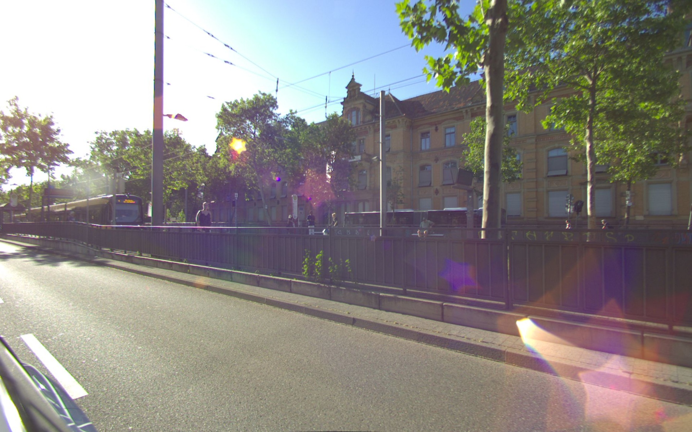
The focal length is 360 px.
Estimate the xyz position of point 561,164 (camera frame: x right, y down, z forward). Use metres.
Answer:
(21.37, -4.72, 34.83)

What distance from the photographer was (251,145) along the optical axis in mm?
40505

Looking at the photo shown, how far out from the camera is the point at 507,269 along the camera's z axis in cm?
424

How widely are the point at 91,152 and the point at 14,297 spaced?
79.6 m

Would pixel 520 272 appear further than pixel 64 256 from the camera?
No

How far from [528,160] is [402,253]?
36.6 m

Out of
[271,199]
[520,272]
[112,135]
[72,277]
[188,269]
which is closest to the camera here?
[520,272]

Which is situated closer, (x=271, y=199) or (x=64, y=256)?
(x=64, y=256)

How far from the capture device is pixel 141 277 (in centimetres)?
959

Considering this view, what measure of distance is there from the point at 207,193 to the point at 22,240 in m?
32.6

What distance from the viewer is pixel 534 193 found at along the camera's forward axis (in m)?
36.0

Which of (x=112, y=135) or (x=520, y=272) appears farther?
(x=112, y=135)

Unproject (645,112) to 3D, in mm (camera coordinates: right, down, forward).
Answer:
(10728, -3495, 12668)

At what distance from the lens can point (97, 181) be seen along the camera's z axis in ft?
241

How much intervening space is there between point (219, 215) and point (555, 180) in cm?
5892

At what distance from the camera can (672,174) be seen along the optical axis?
1101 inches

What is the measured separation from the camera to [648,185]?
95.1 ft

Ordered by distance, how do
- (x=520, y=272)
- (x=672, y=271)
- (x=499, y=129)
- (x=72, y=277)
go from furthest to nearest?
1. (x=72, y=277)
2. (x=499, y=129)
3. (x=520, y=272)
4. (x=672, y=271)

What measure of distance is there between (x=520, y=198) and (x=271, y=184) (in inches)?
1631

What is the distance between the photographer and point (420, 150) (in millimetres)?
45084

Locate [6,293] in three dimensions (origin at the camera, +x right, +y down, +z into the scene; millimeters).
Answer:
(-7284, 1671, 7834)

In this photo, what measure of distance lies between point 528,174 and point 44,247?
39.7 m

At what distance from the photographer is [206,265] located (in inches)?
345
